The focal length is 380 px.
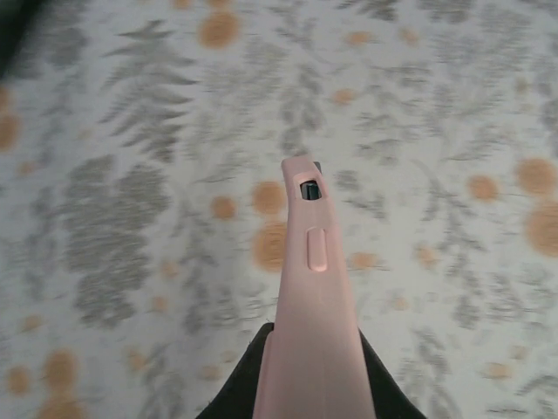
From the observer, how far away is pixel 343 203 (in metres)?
0.294

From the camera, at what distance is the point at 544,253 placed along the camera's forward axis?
9.97 inches

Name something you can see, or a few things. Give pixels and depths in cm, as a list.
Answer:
- pink case [313, 288]: 8.2 cm

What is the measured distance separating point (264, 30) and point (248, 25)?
1.8 centimetres

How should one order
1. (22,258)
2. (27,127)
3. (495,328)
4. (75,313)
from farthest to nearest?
1. (27,127)
2. (22,258)
3. (75,313)
4. (495,328)

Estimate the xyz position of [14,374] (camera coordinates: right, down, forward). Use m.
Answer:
(-0.219, 0.136, 0.325)

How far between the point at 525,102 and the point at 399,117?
0.315ft

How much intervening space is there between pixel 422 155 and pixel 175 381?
258 mm

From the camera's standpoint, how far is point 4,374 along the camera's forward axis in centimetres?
32.7

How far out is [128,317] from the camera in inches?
12.34

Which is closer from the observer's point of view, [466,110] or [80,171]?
[466,110]

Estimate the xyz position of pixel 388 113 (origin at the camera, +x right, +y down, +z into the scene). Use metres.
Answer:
(0.090, -0.079, 0.303)

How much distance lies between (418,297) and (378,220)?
0.063 m

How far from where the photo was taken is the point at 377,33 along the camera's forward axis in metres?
0.322

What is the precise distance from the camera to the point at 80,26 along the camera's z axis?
40.1 centimetres

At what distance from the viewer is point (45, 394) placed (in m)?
0.314

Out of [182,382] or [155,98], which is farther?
[155,98]

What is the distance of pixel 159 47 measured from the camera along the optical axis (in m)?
0.371
